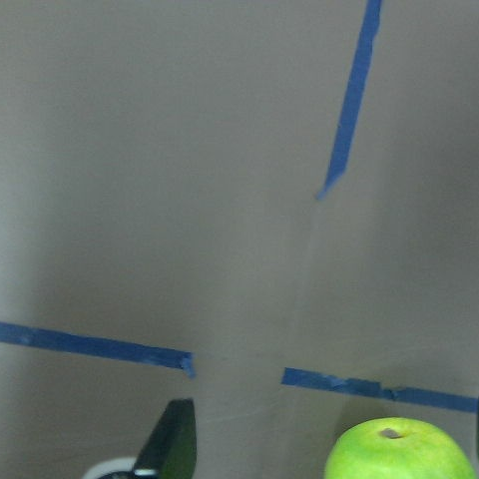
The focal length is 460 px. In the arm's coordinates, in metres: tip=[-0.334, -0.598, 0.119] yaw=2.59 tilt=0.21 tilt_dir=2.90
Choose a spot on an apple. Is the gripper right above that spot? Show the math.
Apple: at (386, 448)
Spot straight below the gripper: (279, 327)
Offset right in the picture ≈ 0.053 m
Offset up in the picture ≈ -0.063 m
Picture right, in the arm's axes = (cos(yaw), sin(yaw)) = (cos(2.59), sin(2.59)) = (-0.852, 0.524)
Picture up, in the arm's axes = (-sin(yaw), cos(yaw)) = (-0.524, -0.852)
Move = offset right · picture right + offset up · picture up = 0.053 · (-0.852, 0.524) + (-0.063) · (-0.524, -0.852) = (-0.012, 0.081) m
Goal = tip + move = (-0.334, -0.598) + (-0.012, 0.081) = (-0.346, -0.517) m
Length of the move = √((-0.012)² + 0.081²) = 0.082 m
Lined up (within 0.02 m)? 0.082 ≥ 0.02, so no
